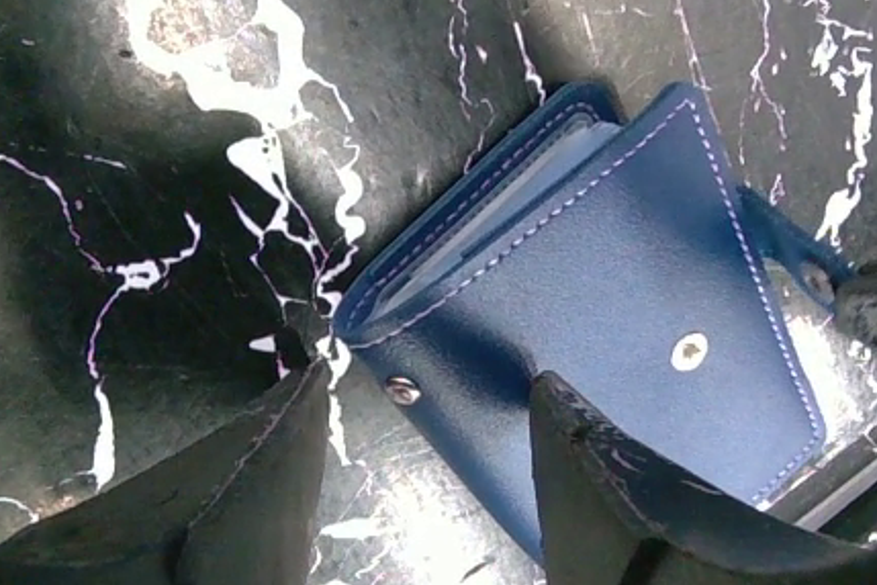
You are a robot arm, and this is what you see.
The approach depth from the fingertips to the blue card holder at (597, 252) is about 0.8 in.
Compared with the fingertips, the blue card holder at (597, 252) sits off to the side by 1.3 in right.
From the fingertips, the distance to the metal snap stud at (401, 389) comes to 0.2 in.
